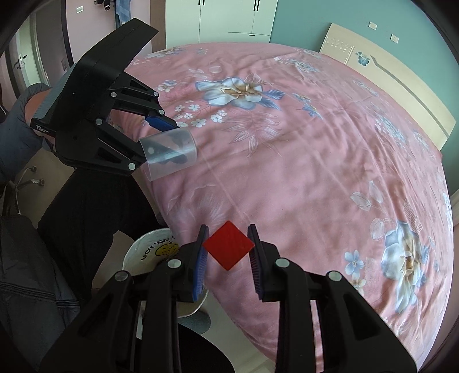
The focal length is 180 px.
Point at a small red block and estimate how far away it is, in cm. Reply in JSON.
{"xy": [228, 245], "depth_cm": 8.6}
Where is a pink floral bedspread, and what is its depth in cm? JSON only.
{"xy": [306, 152], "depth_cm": 32.1}
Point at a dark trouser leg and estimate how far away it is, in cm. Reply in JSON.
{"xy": [96, 205], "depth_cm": 33.2}
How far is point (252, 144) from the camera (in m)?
0.31
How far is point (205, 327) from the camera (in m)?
0.51
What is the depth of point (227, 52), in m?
0.68
